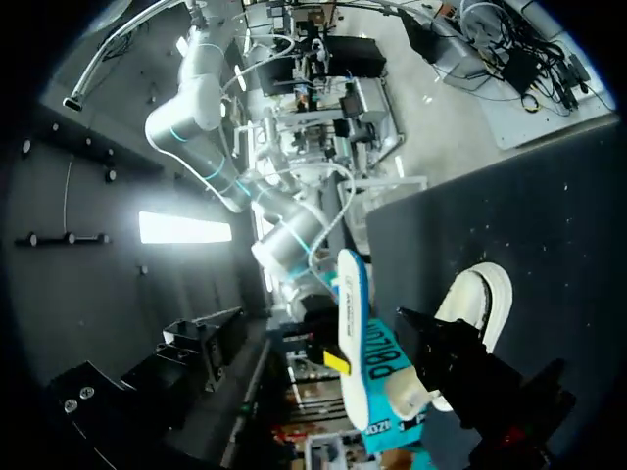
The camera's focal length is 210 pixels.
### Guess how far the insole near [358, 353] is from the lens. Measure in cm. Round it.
Close to 18 cm.

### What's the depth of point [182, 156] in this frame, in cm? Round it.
Maybe 40 cm.

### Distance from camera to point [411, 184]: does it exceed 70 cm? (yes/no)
yes

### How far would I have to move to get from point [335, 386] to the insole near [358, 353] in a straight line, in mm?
Straight line: 4039 mm.

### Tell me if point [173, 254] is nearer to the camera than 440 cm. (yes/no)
yes

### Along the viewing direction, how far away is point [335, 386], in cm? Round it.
321 cm from the camera.

